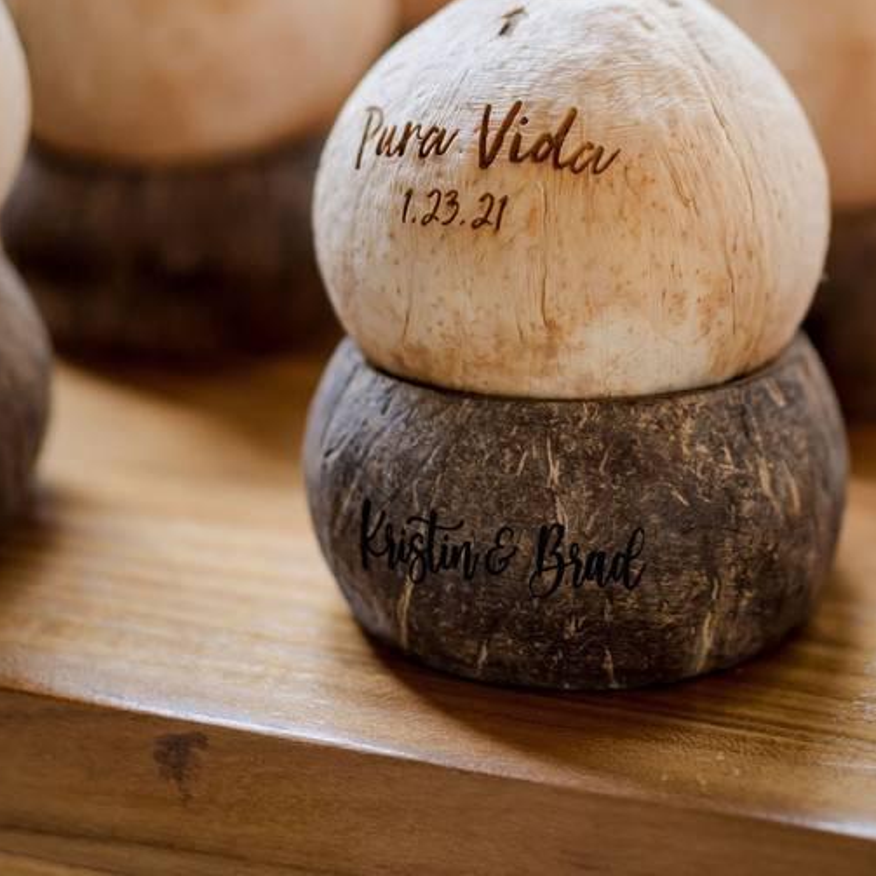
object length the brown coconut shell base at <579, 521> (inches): 4.8
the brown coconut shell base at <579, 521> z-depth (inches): 30.8
